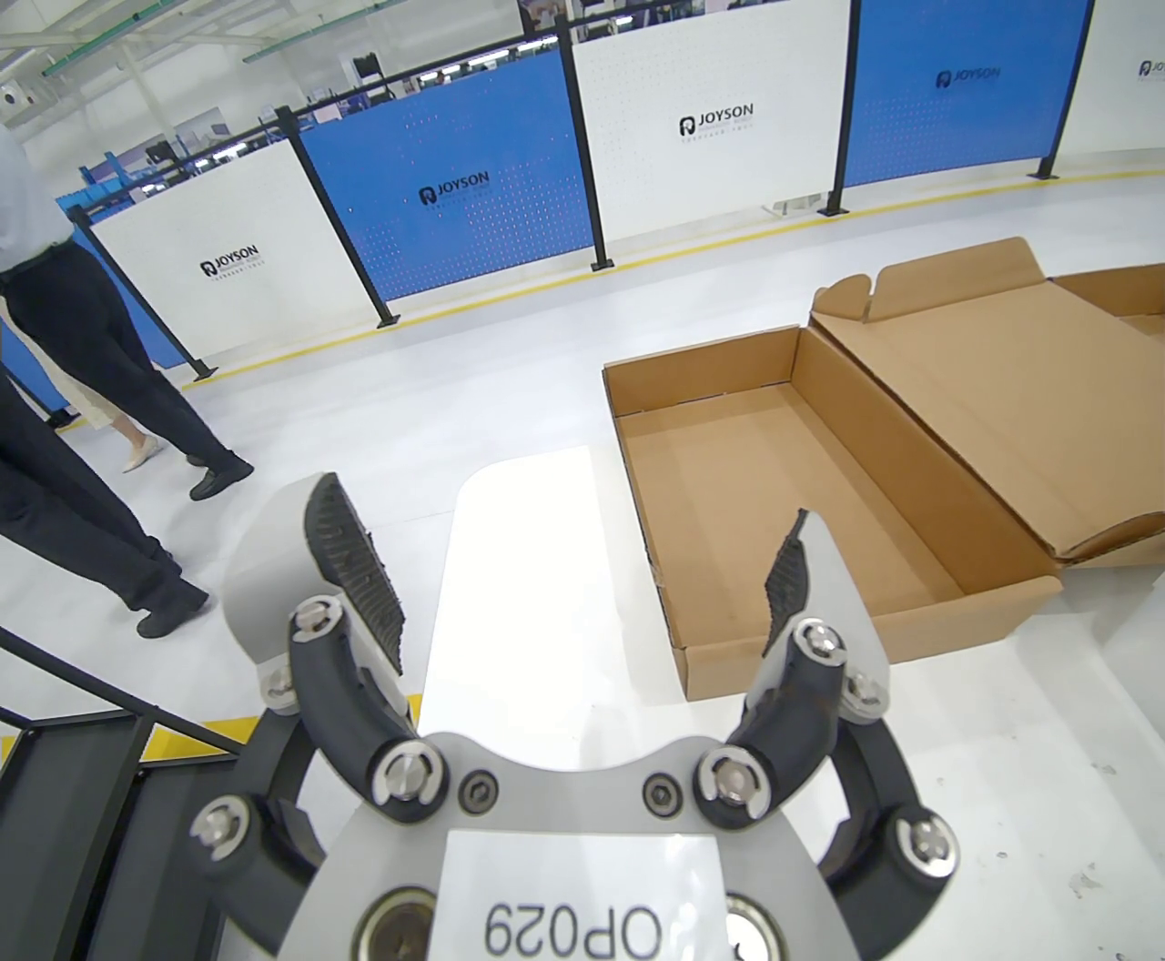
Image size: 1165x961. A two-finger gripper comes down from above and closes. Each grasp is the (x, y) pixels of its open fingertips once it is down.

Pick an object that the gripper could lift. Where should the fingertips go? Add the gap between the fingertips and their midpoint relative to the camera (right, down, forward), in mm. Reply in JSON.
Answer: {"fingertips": [[641, 612], [680, 592]], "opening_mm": 31, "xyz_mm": [67, 79, 304]}

